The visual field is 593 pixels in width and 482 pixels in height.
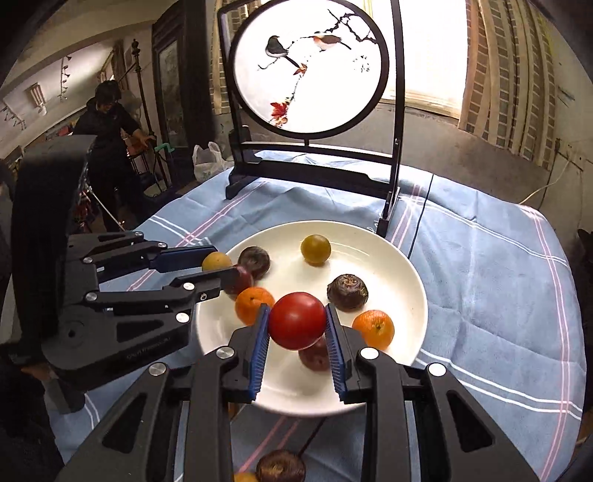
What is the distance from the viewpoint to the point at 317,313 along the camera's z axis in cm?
10.5

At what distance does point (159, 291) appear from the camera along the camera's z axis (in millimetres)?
110

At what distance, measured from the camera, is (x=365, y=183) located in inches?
15.29

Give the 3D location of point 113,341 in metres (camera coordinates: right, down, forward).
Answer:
(-0.080, 0.039, 0.069)

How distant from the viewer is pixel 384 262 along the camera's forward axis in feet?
0.912

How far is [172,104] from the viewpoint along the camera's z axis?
1.223m

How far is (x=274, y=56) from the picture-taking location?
0.292m

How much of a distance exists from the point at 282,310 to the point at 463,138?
1.048m

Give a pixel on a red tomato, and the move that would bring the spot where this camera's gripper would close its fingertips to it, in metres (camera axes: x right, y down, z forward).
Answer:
(297,320), offset (-0.001, -0.006, -0.028)

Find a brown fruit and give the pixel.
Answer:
[281,466]

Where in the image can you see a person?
(108,122)

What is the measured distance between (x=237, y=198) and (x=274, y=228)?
0.197m

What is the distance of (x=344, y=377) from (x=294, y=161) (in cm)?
59.1

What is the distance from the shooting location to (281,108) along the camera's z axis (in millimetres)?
364

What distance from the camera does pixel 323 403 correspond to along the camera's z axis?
161 mm

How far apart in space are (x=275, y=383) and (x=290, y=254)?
0.178m

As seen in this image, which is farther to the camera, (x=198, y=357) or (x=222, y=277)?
(x=198, y=357)

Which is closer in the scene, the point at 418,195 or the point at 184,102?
the point at 418,195

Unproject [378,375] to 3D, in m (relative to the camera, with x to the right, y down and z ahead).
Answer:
(0.026, 0.039, 0.062)

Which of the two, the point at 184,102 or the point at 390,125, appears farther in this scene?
the point at 184,102
